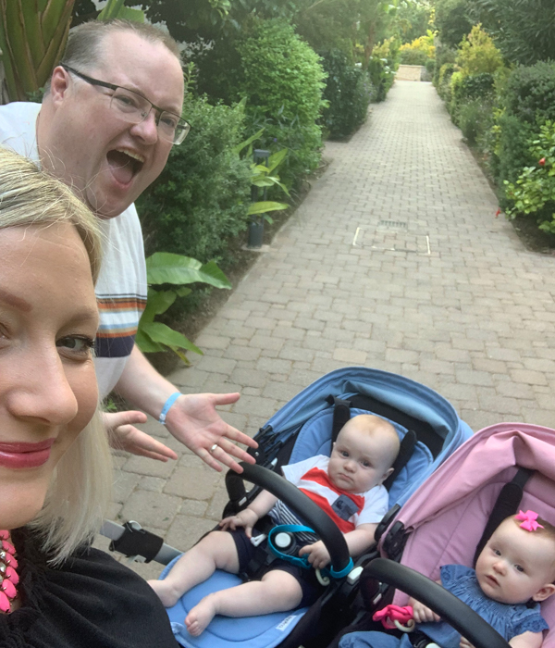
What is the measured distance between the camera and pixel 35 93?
402 centimetres

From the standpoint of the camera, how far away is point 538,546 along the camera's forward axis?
6.28 feet

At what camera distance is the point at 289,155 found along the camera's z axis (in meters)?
8.72

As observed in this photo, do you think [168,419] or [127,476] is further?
[127,476]

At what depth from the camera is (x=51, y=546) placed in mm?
1140

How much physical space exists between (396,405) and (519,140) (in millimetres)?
7375

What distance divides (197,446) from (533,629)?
4.11 ft

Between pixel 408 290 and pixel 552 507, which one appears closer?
pixel 552 507

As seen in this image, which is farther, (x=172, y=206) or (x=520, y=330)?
(x=520, y=330)

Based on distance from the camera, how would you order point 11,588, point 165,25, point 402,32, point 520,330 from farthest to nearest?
1. point 402,32
2. point 165,25
3. point 520,330
4. point 11,588

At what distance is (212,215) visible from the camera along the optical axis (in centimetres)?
536

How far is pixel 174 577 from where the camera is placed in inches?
77.5

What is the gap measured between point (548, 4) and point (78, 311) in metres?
12.9

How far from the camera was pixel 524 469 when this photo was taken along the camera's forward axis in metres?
2.18

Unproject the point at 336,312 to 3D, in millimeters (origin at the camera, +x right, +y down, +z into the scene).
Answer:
(628, -124, 6062)

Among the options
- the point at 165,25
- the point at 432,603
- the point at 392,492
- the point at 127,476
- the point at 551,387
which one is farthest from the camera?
the point at 165,25

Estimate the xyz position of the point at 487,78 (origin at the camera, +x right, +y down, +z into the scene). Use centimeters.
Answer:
(620, -727, 1678)

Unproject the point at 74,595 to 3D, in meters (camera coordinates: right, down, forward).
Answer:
(-0.39, 0.52, 1.09)

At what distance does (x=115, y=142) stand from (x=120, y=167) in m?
0.08

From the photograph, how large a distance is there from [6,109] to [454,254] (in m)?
7.05

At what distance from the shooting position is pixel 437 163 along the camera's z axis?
14070 millimetres

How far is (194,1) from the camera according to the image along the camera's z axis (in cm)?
677

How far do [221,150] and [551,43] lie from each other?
9.44m
